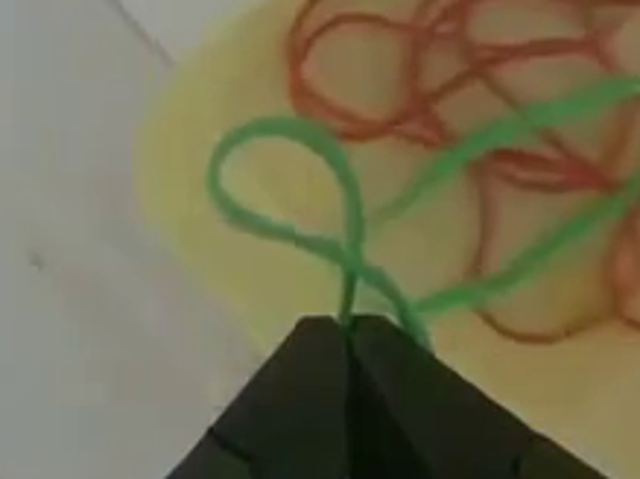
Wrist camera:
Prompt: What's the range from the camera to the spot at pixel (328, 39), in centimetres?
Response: It's about 20.2 centimetres away.

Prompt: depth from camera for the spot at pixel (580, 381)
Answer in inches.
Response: Estimated at 8.8 inches.

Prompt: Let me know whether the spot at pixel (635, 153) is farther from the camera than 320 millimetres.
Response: No.

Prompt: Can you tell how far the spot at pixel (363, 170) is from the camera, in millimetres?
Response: That's 209 millimetres.

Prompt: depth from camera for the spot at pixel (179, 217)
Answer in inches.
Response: The camera is 8.2 inches from the spot at pixel (179, 217).

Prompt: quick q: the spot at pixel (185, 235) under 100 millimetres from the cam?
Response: No.

